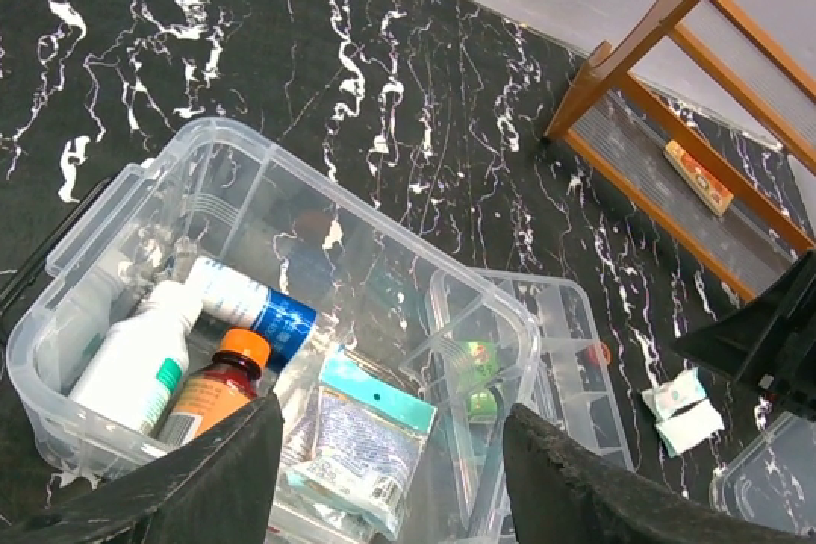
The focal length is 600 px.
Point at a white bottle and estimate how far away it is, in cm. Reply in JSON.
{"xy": [132, 375], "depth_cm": 29.8}
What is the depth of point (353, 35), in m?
0.54
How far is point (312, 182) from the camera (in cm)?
29.9
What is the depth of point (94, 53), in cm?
40.9
